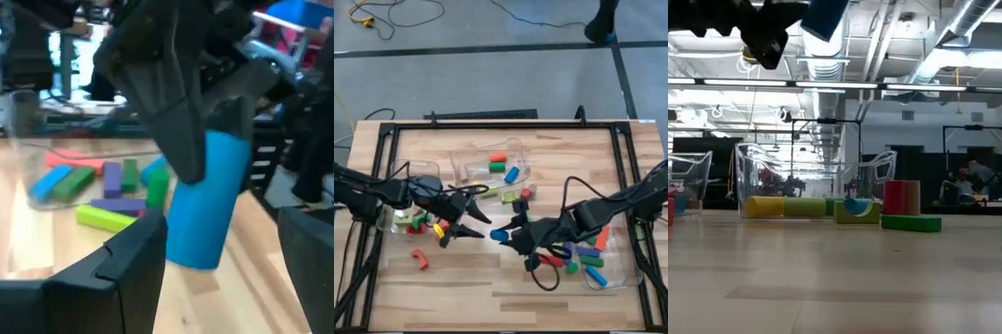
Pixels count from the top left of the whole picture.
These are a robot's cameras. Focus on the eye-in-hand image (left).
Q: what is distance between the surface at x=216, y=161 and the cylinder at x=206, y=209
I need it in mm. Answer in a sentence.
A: The segment joining the surface at x=216, y=161 and the cylinder at x=206, y=209 has a length of 21 millimetres.
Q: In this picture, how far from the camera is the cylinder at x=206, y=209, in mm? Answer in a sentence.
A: The cylinder at x=206, y=209 appears at a camera distance of 129 millimetres.
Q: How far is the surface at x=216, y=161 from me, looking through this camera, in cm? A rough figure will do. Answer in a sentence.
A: From the lens, the surface at x=216, y=161 is about 13 centimetres away.
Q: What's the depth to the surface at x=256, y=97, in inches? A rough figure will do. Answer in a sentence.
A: In this image, the depth of the surface at x=256, y=97 is roughly 7 inches.
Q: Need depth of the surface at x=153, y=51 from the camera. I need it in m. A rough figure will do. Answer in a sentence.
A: From the lens, the surface at x=153, y=51 is about 0.15 metres away.
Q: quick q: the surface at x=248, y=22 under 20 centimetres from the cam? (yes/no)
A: yes
